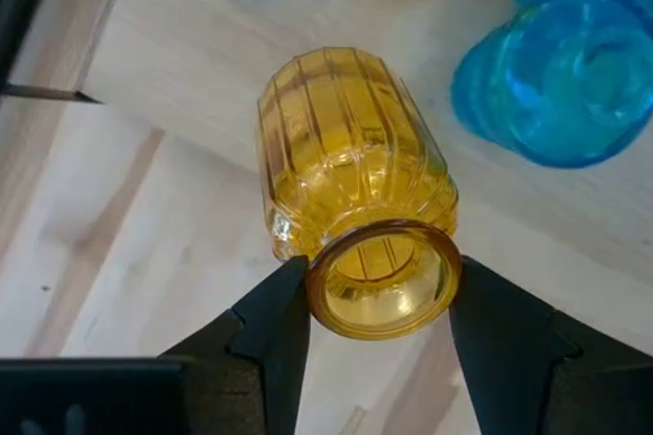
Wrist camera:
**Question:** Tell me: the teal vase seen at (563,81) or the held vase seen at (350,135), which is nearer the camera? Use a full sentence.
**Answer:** Between the teal vase seen at (563,81) and the held vase seen at (350,135), the lens is nearest to the held vase.

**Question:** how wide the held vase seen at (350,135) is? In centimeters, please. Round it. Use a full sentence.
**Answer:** Measured across, the held vase seen at (350,135) comes to 5 centimeters.

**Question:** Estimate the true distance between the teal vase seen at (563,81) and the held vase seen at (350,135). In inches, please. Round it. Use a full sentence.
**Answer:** The direct distance between the teal vase seen at (563,81) and the held vase seen at (350,135) works out to 4 inches.

